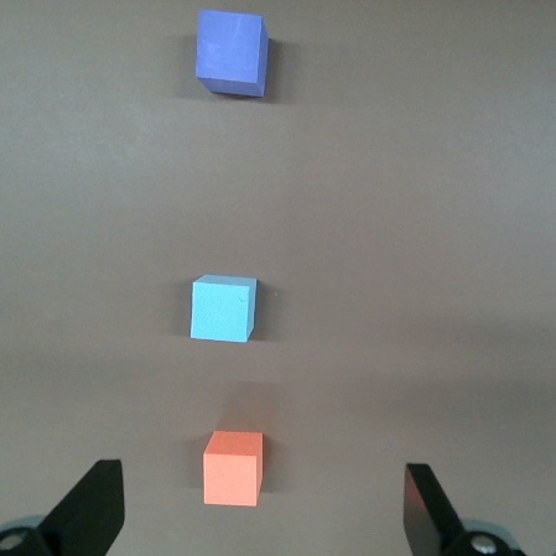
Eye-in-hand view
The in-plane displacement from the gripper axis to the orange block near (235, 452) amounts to 59 mm to the left and 159 mm down.
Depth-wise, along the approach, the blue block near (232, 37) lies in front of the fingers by 316 mm.
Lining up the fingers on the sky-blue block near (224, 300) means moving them 63 mm to the left and 20 mm up.
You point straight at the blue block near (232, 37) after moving 50 mm to the left and 270 mm up.
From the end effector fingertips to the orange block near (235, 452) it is 404 mm.
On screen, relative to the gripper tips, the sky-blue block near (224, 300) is higher.
